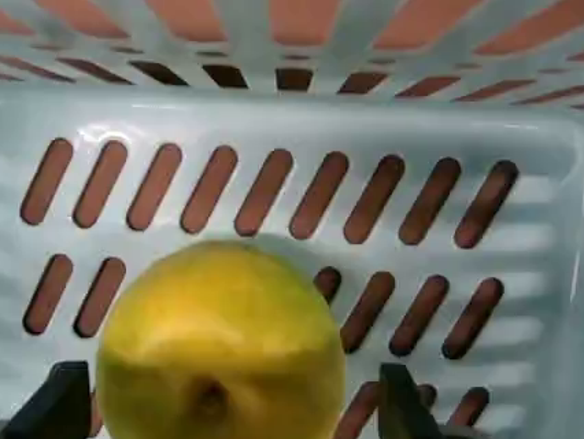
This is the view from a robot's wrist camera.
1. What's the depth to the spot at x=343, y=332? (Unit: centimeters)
22.1 cm
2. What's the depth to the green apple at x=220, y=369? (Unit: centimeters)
14.8 cm
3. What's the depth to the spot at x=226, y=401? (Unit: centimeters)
15.4 cm
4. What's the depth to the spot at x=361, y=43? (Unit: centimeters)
10.4 cm
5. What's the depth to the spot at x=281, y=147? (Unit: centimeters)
20.7 cm
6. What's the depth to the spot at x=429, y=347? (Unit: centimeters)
22.2 cm
